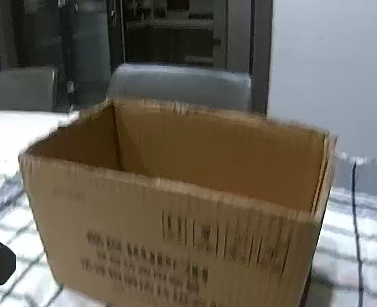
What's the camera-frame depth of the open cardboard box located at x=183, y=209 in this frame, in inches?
Roughly 8.4 in from the viewpoint.
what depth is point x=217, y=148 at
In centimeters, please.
Somewhere near 35.4 cm.
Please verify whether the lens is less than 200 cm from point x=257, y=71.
yes
